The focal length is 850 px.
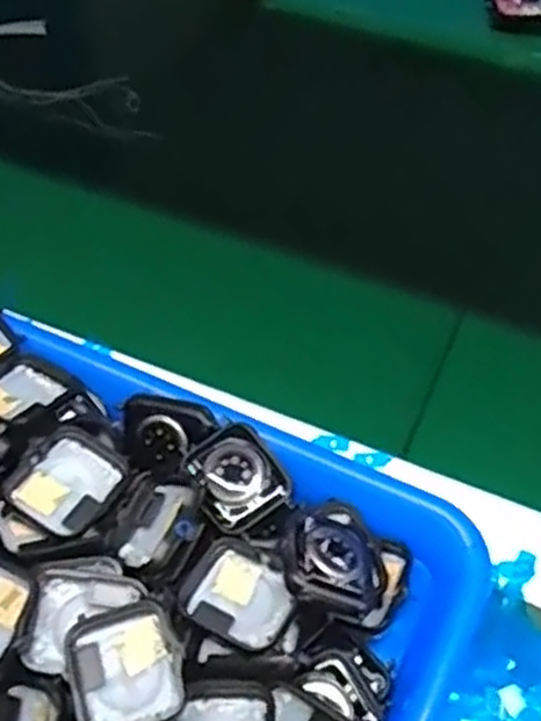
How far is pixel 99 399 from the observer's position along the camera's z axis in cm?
38.1

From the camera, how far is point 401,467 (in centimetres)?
38.4

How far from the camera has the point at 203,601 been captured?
326 millimetres

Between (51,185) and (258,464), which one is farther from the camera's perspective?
(51,185)

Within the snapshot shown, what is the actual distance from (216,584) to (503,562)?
123mm

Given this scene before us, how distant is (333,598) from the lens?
312 mm

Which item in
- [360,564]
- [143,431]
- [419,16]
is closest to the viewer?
[360,564]

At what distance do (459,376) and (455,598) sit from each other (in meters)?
0.126

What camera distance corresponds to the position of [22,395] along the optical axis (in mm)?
377

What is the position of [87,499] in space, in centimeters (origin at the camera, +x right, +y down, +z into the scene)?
(-7.3, 5.6, 33.8)

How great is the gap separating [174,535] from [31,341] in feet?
0.411

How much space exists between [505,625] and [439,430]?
0.326 feet

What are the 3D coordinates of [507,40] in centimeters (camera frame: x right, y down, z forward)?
(16.2, -21.8, 58.2)

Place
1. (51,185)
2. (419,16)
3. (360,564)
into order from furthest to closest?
1. (419,16)
2. (51,185)
3. (360,564)

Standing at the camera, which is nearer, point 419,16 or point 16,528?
point 16,528

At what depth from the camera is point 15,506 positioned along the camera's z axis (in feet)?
1.093

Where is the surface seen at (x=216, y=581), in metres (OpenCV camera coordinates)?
(-0.021, 0.087, 0.332)

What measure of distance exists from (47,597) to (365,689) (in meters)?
0.123

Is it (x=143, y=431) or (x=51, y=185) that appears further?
(x=51, y=185)

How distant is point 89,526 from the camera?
33.1 cm

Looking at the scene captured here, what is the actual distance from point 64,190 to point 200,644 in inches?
12.84

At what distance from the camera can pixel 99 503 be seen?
1.119 feet

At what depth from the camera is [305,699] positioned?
11.97 inches
